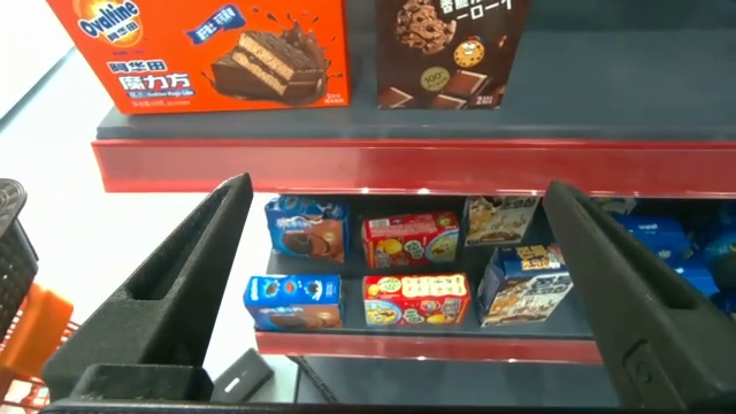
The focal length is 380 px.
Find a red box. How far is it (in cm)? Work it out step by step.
Position in the image: (405, 299)
Edge pixels: (365, 301), (469, 298)
Apparent size = √((469 - 365)² + (301 - 298)²) = 104 px
Actual size ≈ 14.7 cm
Distance = focal length · actual size / apparent size = 380 · 14.7 / 104 = 53.7 cm
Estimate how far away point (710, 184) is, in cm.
26.2
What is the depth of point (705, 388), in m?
0.07
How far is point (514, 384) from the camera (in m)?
0.90
